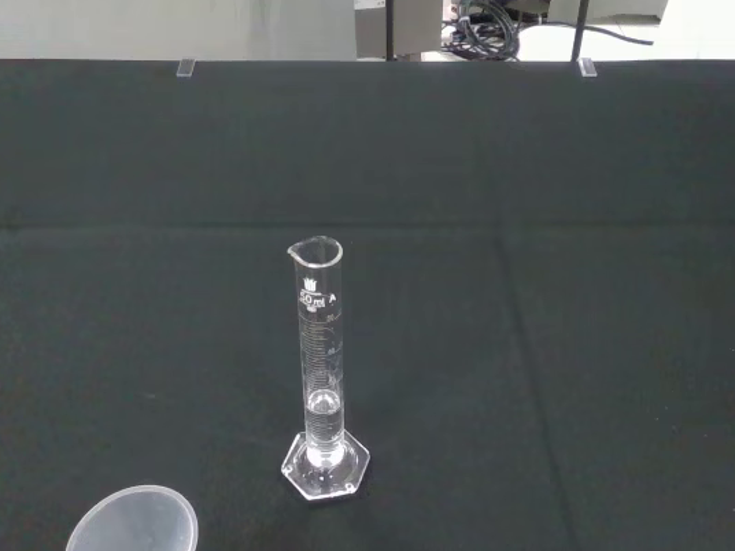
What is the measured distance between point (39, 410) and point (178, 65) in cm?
54.5

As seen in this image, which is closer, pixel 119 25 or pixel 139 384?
pixel 139 384

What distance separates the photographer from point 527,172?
0.881 metres

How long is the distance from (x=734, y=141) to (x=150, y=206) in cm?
63.6

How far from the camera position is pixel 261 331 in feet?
2.293

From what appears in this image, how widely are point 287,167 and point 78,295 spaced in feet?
0.846

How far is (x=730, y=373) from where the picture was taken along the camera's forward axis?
2.211 ft

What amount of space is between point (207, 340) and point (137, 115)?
1.225 ft

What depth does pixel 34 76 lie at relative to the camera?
1013mm

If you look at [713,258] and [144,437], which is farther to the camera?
[713,258]

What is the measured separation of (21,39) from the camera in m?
1.445

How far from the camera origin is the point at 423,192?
85.0cm

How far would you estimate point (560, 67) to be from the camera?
41.73 inches

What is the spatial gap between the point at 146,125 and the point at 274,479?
0.498 m

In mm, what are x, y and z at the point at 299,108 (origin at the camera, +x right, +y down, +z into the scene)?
(-79, -194, 970)

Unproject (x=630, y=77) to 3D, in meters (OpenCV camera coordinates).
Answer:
(0.327, -0.247, 1.041)

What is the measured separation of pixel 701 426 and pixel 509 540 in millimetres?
183

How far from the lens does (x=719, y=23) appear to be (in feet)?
5.527

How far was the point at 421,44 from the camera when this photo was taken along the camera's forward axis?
6.898 feet

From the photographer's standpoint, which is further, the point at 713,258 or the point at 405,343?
the point at 713,258

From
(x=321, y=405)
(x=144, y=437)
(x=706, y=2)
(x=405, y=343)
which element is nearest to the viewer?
(x=321, y=405)

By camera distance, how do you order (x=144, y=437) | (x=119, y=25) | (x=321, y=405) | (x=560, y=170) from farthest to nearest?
(x=119, y=25)
(x=560, y=170)
(x=144, y=437)
(x=321, y=405)

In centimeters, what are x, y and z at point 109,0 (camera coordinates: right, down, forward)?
(-45.1, -48.2, 147.4)
